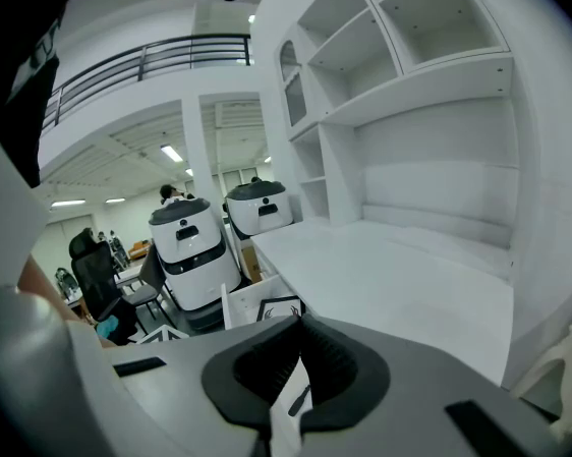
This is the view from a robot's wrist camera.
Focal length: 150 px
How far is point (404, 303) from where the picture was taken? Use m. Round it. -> The camera is 0.23m from point (404, 303).
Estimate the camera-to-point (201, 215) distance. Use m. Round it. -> Approximately 1.14m.
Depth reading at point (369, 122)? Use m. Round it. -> 0.62m.
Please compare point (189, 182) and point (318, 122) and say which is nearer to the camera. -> Point (318, 122) is closer to the camera.
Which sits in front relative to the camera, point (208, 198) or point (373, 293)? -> The nearer one is point (373, 293).
